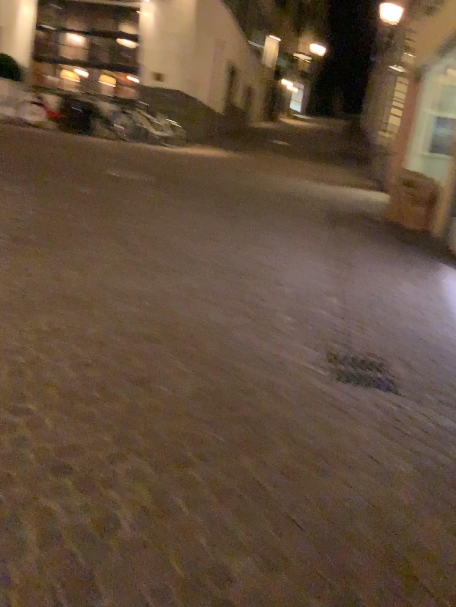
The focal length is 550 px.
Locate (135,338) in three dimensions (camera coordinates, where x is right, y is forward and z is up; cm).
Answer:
(-53, 315, -20)

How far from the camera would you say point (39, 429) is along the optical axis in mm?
2166

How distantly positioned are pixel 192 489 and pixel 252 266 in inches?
126

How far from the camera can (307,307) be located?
4.19m

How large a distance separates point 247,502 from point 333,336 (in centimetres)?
198

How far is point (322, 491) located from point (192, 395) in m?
0.82

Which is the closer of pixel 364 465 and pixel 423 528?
pixel 423 528

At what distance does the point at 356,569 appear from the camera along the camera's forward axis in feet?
5.60

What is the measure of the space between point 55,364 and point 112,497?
3.37ft

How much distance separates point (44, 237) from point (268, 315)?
6.88 ft

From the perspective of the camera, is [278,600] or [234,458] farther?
[234,458]

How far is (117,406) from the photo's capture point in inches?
95.6

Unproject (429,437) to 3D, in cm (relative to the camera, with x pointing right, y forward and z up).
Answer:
(94, 258, -62)

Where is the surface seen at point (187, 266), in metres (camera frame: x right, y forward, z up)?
(-0.34, 4.65, 0.31)

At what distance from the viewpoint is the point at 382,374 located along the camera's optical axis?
10.7 ft

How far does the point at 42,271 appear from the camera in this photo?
3907 mm

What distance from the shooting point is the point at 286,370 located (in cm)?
310

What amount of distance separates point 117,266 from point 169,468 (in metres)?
2.53

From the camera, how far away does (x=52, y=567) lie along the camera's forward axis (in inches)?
60.5

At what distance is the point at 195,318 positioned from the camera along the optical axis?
11.9 feet

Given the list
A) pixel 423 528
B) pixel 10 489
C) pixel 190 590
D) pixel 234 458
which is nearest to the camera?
pixel 190 590

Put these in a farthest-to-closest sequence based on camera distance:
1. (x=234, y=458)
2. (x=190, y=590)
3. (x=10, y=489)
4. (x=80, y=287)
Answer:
(x=80, y=287), (x=234, y=458), (x=10, y=489), (x=190, y=590)

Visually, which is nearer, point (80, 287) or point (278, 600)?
point (278, 600)
